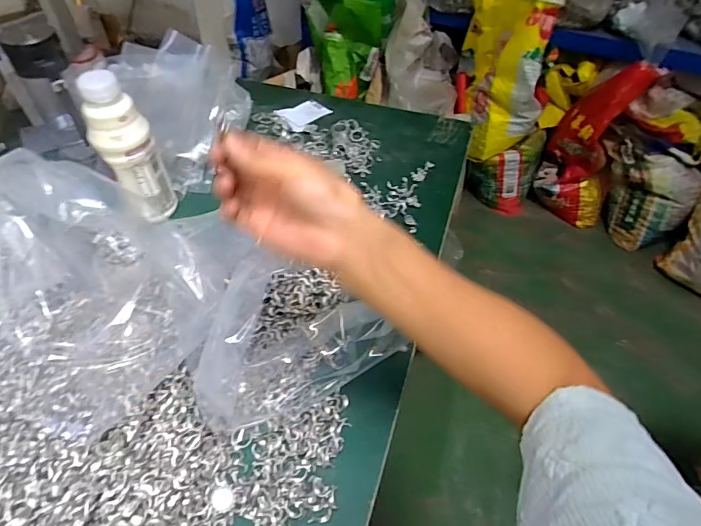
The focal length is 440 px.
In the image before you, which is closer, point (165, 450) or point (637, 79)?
point (165, 450)

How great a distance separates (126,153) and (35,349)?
23.4 centimetres

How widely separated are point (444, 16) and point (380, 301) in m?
1.54

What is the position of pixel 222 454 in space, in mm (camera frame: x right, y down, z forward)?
(-119, 177, 408)

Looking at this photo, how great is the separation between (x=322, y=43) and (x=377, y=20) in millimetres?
219

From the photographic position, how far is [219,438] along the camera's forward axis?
416mm

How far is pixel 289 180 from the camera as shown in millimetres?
281

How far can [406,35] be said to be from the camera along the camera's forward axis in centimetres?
138.7

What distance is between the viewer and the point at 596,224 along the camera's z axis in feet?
5.56

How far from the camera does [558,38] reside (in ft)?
5.09

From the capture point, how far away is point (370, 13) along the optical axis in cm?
143.3

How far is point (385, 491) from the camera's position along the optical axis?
112.4 cm

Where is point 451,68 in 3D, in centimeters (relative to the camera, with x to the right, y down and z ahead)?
(39.3, -76.0, 171.2)

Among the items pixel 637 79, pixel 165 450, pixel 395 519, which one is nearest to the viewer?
pixel 165 450

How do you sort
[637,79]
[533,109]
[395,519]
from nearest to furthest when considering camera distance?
[395,519] < [637,79] < [533,109]

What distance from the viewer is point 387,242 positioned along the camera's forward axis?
11.17 inches

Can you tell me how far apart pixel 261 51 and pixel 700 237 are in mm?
1895

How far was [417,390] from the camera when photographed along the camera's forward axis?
3.571 ft

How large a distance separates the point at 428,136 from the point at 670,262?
1.30 m

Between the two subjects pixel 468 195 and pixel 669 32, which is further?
pixel 468 195

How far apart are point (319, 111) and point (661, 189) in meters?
1.31

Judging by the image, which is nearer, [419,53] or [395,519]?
[395,519]

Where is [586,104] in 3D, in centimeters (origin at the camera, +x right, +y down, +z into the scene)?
(78.5, -52.6, 145.8)
